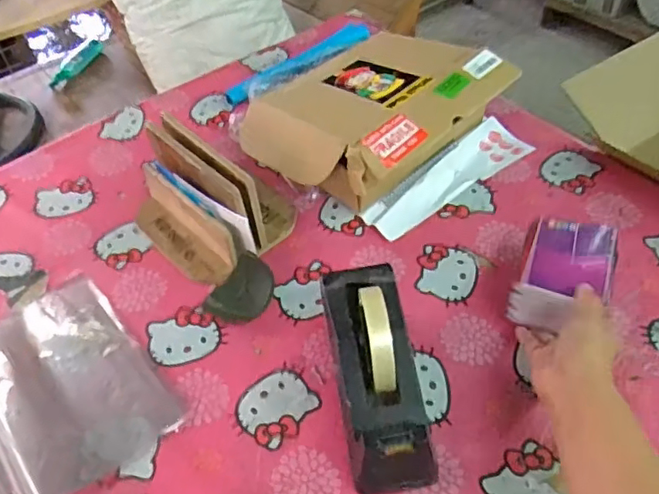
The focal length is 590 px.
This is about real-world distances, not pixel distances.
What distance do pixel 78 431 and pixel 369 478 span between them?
310 mm

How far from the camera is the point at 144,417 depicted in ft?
2.033

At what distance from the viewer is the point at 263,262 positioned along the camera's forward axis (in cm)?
71.3

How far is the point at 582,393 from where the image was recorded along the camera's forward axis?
473 mm

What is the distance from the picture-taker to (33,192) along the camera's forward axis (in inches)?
33.65

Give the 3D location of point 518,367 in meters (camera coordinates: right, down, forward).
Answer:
(0.200, 0.127, 0.622)

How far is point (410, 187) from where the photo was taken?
2.639 feet

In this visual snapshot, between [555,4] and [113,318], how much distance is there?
6.781ft

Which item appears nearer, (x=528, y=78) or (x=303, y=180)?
(x=303, y=180)

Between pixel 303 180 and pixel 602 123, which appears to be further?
pixel 602 123

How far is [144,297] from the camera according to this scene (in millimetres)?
720

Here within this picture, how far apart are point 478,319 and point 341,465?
224 mm

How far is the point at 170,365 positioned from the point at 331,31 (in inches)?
26.72

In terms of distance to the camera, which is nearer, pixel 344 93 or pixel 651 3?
pixel 344 93

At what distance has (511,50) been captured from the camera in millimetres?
2268

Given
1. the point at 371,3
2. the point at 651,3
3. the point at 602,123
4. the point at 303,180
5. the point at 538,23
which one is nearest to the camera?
the point at 303,180

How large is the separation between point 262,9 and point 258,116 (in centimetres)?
85.2

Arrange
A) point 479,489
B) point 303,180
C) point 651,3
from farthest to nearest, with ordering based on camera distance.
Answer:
point 651,3 → point 303,180 → point 479,489

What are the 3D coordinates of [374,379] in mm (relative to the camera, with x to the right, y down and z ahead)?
(41, 121, 539)

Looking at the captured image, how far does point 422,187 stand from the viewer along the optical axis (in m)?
0.803

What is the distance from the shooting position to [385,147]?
0.702 m

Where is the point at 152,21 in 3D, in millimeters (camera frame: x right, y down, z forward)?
(-425, -544, 1435)

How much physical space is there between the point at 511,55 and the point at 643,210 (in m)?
1.696
